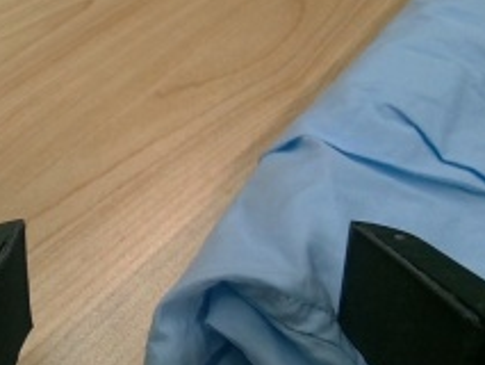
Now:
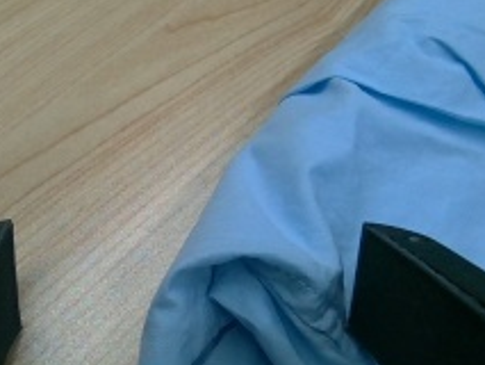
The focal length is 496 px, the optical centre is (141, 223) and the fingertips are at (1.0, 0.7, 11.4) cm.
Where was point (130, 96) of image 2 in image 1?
[126, 157]
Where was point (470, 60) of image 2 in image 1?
[420, 123]
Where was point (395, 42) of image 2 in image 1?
[355, 107]
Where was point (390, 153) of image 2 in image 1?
[358, 201]
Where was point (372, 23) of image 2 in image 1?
[336, 91]
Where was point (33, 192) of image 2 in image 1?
[42, 244]
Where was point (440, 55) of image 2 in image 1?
[394, 119]
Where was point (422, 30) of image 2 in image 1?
[378, 98]
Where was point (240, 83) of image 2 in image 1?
[222, 143]
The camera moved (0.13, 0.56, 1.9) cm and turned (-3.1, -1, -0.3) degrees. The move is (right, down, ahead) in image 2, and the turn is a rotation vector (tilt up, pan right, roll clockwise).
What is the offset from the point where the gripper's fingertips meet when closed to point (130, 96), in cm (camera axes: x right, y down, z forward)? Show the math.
In image 1: (126, 157)
Lens distortion: small
Without the rotation = (126, 157) rotated by (3.1, 1, 0.3) degrees = (135, 129)
Shift in y = 129 - 96 = 33 px
Pixels from centre = 129 - 223 = -94 px
Depth = (focal length * move down - pixels from centre * move ahead) / shift = (496 * 0.56 - (-94) * 1.9) / 33 = (277.76 - (-178.6)) / 33 = 456.36 / 33 = 13.8 cm
Right of the camera = (x - centre x) * depth / focal length = (130 - 141) * 13.8 / 496 = -0.3 cm
Down from the camera = (y - centre y) * depth / focal length = (96 - 223) * 13.8 / 496 = -3.5 cm
Offset = (right, down, depth) - fingertips = (-0.3, -3.5, 13.8) - (1.0, 0.7, 11.4) = (-1.3, -4.2, 2.4) cm
Would the fingertips close on that exact spot? no
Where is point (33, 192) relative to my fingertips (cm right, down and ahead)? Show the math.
In image 1: (42, 244)
Lens distortion: small
Without the rotation = (42, 244) rotated by (3.1, 1, 0.3) degrees = (51, 217)
Shift in y = 217 - 192 = 25 px
Pixels from centre = 217 - 223 = -6 px
Depth = (focal length * move down - pixels from centre * move ahead) / shift = (496 * 0.56 - (-6) * 1.9) / 25 = (277.76 - (-11.4)) / 25 = 289.16 / 25 = 11.6 cm
Right of the camera = (x - centre x) * depth / focal length = (33 - 141) * 11.6 / 496 = -2.5 cm
Down from the camera = (y - centre y) * depth / focal length = (192 - 223) * 11.6 / 496 = -0.7 cm
Offset = (right, down, depth) - fingertips = (-2.5, -0.7, 11.6) - (1.0, 0.7, 11.4) = (-3.5, -1.4, 0.2) cm
Would the fingertips close on that exact spot? maybe
